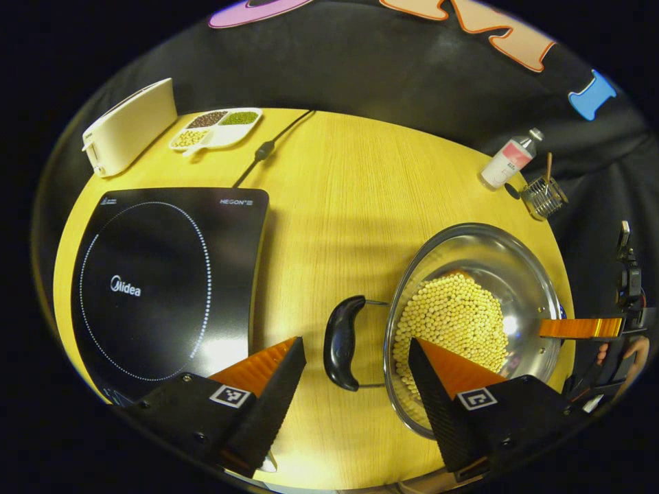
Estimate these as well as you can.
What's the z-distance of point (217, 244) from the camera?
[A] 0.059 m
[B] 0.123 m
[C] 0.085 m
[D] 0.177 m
[D] 0.177 m
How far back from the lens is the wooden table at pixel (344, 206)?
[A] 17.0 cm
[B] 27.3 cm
[B] 27.3 cm
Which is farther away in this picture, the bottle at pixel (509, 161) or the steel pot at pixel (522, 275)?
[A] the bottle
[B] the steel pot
[A] the bottle
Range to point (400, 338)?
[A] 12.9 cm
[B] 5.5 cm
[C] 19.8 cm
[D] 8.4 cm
[C] 19.8 cm
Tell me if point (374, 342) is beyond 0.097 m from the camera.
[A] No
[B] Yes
[B] Yes
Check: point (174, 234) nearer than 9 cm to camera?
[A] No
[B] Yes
[A] No
